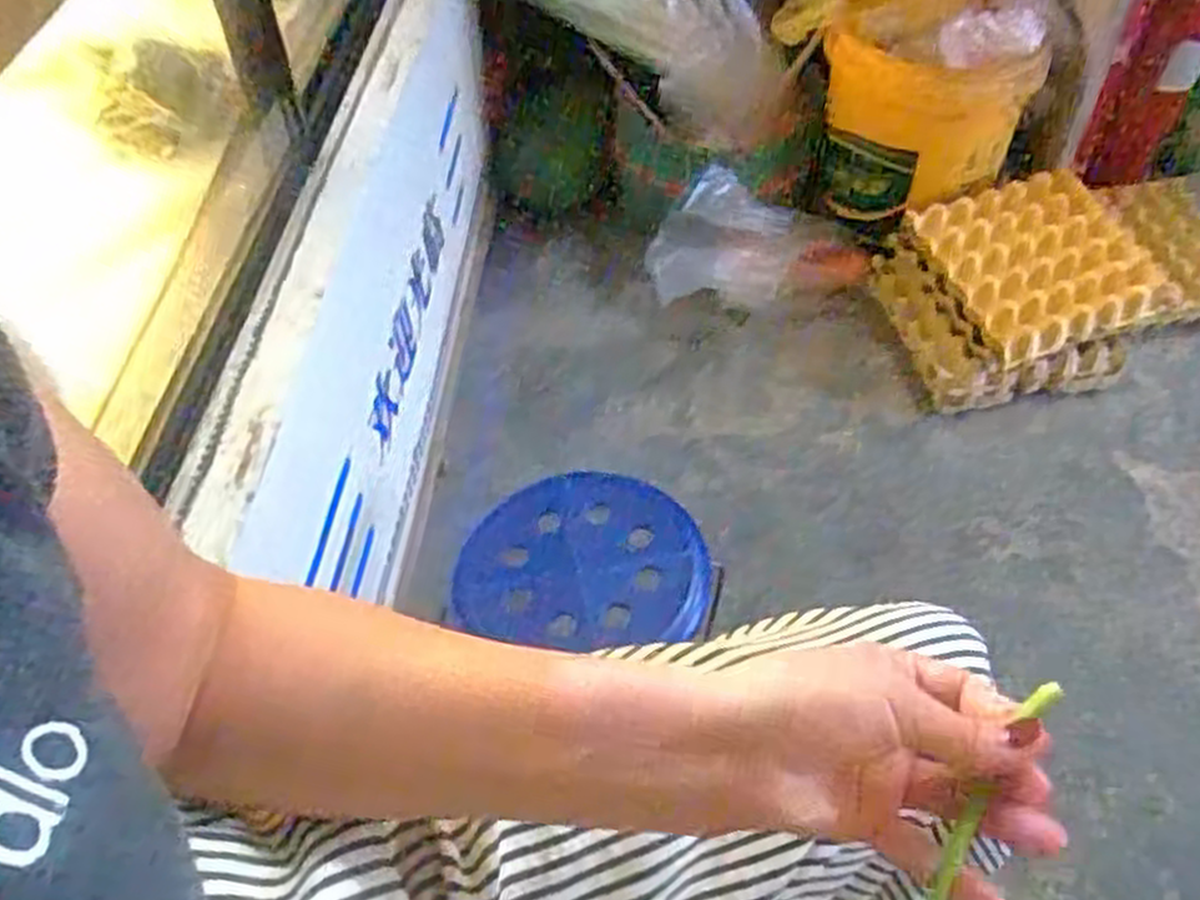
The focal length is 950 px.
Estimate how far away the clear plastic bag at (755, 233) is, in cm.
152.9
